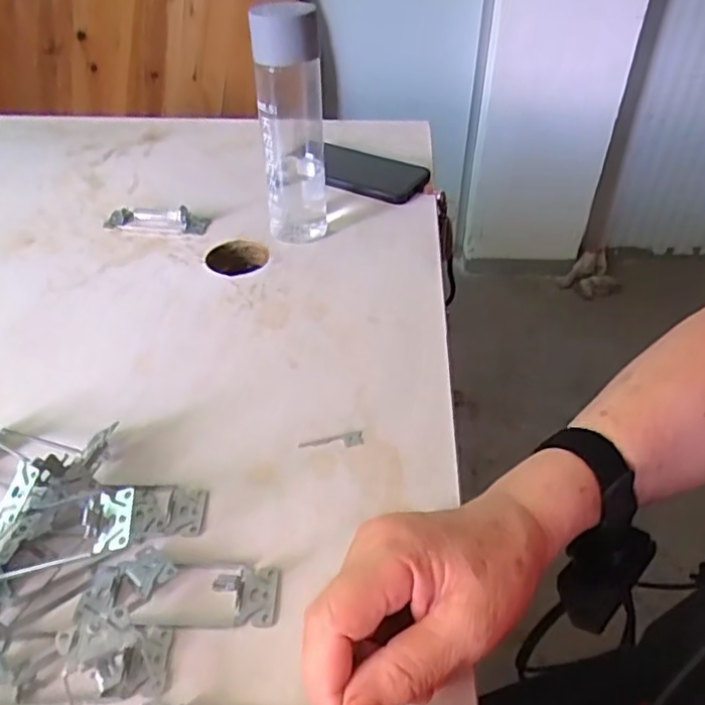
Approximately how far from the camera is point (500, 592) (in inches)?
11.09

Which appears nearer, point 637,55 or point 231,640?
point 231,640

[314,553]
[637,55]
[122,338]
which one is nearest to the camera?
[314,553]

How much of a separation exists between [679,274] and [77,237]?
5.201ft

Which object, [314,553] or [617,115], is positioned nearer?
[314,553]

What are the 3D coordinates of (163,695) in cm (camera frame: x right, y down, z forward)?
(-9.1, 16.5, 30.3)

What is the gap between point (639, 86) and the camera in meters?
1.360

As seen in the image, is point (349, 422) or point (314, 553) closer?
point (314, 553)

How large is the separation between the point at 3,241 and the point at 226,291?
0.248 m

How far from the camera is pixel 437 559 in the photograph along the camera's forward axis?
0.282 meters

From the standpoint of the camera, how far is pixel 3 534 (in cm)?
34.9

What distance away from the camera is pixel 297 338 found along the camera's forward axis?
1.645 ft

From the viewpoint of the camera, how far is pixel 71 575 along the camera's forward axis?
1.144 feet

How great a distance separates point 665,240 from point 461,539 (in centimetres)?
164.7

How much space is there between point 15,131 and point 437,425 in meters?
0.674

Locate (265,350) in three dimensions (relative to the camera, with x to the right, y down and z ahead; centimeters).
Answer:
(-6.8, -0.1, 48.9)

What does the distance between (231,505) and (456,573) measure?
0.531 ft

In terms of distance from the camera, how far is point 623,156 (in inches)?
59.52

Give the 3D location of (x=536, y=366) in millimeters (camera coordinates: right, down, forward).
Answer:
(479, 35, 1640)

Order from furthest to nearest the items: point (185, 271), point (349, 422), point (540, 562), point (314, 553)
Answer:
point (185, 271) > point (349, 422) > point (314, 553) > point (540, 562)

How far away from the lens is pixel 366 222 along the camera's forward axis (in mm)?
636

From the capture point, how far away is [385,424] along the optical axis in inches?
17.06

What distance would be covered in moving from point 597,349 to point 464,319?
0.350m
